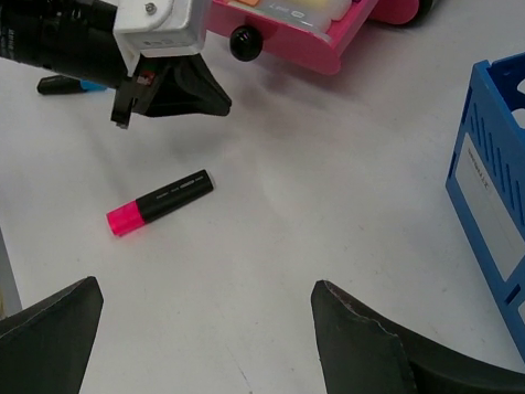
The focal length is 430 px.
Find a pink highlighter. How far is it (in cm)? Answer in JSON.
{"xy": [160, 202], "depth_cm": 40.4}
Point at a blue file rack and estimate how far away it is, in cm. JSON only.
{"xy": [522, 192], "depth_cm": 22.1}
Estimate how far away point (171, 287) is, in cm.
37.7
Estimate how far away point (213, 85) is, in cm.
36.0
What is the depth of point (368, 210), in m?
0.355
